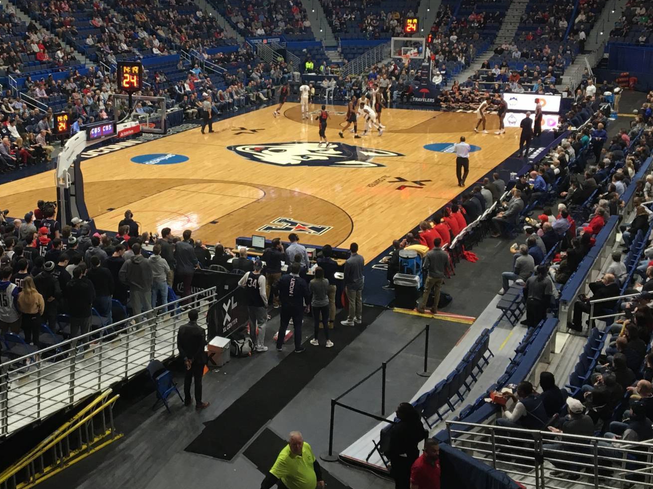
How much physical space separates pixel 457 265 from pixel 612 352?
323 inches

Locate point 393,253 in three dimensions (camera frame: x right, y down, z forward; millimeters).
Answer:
(1219, 149, 17218)

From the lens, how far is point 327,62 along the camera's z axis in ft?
147

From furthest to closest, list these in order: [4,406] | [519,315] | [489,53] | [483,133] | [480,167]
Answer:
[489,53] → [483,133] → [480,167] → [519,315] → [4,406]

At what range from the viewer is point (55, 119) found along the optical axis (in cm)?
2817

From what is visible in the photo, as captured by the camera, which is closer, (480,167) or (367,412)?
(367,412)

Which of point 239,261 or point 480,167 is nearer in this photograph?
point 239,261

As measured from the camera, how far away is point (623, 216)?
18729 mm

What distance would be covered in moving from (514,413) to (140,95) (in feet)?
85.8

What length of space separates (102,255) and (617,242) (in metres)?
9.20

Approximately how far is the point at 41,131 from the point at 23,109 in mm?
1308

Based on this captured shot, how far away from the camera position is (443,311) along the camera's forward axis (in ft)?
52.8

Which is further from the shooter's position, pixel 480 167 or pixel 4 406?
pixel 480 167

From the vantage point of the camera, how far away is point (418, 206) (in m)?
23.0

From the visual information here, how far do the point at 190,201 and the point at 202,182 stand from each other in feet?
7.42

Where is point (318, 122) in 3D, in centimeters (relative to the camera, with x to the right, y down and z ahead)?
(-30, -453, 3398)

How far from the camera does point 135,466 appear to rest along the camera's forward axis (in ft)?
33.8

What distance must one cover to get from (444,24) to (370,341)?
35754 mm

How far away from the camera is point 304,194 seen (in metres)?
23.9

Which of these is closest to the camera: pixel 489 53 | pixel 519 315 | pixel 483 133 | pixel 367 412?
pixel 367 412

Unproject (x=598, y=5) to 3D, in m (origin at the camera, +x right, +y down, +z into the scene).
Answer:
(12.87, -11.46, 45.03)

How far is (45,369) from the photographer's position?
422 inches

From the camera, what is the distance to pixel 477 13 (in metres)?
47.4
